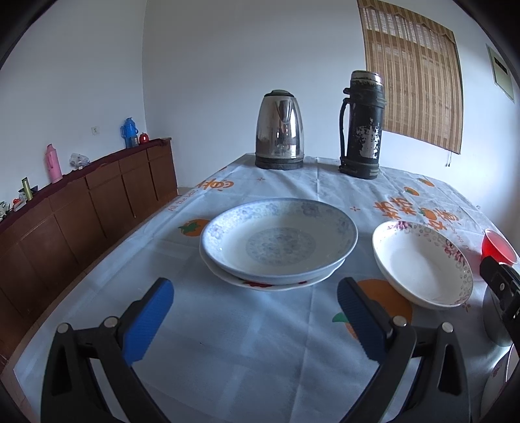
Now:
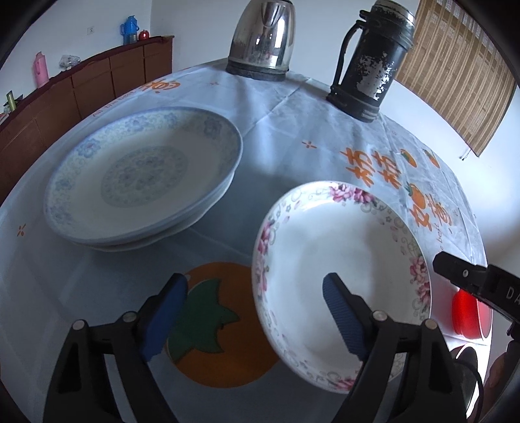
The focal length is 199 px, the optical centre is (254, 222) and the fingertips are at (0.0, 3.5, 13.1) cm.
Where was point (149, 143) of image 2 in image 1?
[265, 226]
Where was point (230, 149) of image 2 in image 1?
[337, 219]
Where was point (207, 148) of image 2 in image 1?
[316, 223]
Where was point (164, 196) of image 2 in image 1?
[313, 253]
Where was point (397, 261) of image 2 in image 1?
[436, 251]
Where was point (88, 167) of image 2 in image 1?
[224, 246]
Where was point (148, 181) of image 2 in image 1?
[292, 248]
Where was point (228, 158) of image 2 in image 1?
[340, 224]
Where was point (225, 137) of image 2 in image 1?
[326, 214]
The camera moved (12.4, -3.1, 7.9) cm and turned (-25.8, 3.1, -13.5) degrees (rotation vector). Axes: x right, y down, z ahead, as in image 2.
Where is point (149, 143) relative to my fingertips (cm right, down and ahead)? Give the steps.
In image 1: (265, 226)
Lens distortion: too large to triangulate
Estimated depth ≈ 17.7 cm
Right of the camera ≈ -11.0 cm
Down from the camera ≈ -8.4 cm
From the fingertips = (right, down, depth) - fingertips = (-11.0, -8.4, 17.7) - (0.0, 3.5, 13.1) = (-11.0, -11.9, 4.6) cm
Between the fingers? no
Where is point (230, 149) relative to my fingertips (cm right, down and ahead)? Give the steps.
In image 1: (337, 219)
Lens distortion: too large to triangulate
Estimated depth ≈ 14.8 cm
Right of the camera ≈ -1.8 cm
Down from the camera ≈ -5.7 cm
From the fingertips = (right, down, depth) - fingertips = (-1.8, -5.7, 14.8) - (0.0, 3.5, 13.1) = (-1.8, -9.2, 1.7) cm
Between the fingers? no
